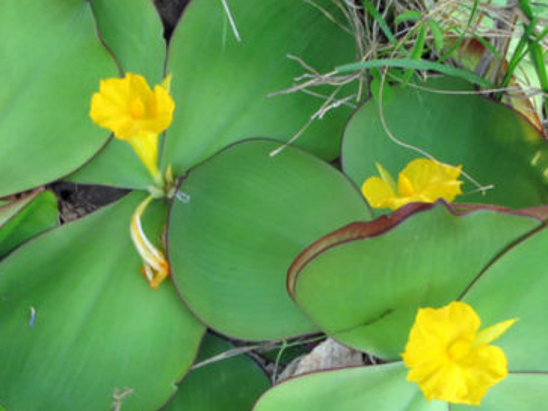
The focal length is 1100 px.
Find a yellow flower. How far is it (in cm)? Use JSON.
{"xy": [455, 354], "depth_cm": 54.6}
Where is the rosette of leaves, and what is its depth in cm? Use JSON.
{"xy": [91, 262], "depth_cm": 67.4}
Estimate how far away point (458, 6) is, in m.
0.69
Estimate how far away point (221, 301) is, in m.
0.65
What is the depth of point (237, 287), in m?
0.65
